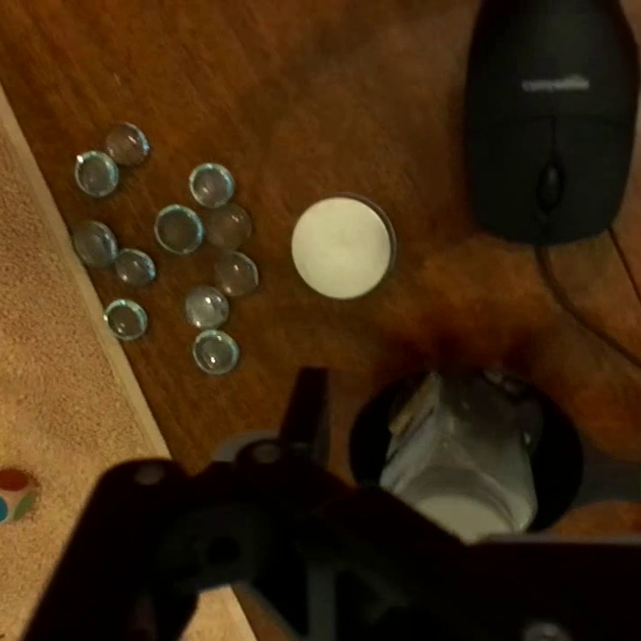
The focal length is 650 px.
Left/right direction to push the small black bowl near (561, 446) to the lid: left.
The horizontal direction the lid must move in the image to reach the black mouse is right.
The small black bowl near (561, 446) is the target; the vertical direction the black mouse needs to travel in the image is down.
